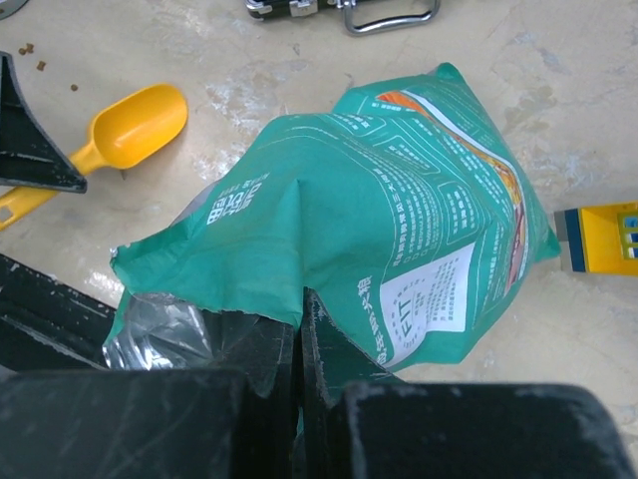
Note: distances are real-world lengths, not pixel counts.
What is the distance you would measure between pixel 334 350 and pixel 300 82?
433mm

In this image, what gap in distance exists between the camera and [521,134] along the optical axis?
1.552ft

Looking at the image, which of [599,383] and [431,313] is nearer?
[431,313]

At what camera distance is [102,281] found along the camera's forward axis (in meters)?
0.47

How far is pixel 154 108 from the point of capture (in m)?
0.45

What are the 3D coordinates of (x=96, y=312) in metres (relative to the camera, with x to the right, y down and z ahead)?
(-0.250, 0.082, 0.472)

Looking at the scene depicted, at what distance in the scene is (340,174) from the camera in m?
0.16

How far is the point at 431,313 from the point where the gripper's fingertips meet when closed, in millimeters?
82

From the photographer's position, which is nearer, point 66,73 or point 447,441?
point 447,441

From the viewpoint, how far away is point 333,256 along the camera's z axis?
152 millimetres

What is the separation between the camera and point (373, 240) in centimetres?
16.2

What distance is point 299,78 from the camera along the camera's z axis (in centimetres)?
47.9

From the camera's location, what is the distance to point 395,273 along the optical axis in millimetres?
178

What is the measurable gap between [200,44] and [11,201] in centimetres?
25.8

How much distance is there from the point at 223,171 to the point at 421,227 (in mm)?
341

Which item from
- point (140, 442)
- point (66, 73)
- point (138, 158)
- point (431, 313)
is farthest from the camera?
point (66, 73)

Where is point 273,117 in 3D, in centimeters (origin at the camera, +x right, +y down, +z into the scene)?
(-5.1, -13.4, 47.7)

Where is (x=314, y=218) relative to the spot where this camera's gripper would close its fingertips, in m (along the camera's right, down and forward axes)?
(0.006, -0.035, 0.000)

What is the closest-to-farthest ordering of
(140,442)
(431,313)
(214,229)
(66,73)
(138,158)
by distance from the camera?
(140,442)
(214,229)
(431,313)
(138,158)
(66,73)

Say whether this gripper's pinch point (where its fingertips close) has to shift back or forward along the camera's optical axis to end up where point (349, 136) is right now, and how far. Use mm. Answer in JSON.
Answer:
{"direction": "forward", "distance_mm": 48}

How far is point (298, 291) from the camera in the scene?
117mm

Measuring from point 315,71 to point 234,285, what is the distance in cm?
40.8

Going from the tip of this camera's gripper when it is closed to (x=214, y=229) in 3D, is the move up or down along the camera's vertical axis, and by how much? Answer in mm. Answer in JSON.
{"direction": "up", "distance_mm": 32}

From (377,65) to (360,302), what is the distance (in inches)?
14.89

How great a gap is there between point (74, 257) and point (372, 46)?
408 millimetres

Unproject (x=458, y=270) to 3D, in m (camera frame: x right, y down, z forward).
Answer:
(0.064, 0.015, 0.204)

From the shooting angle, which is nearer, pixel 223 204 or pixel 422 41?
pixel 223 204
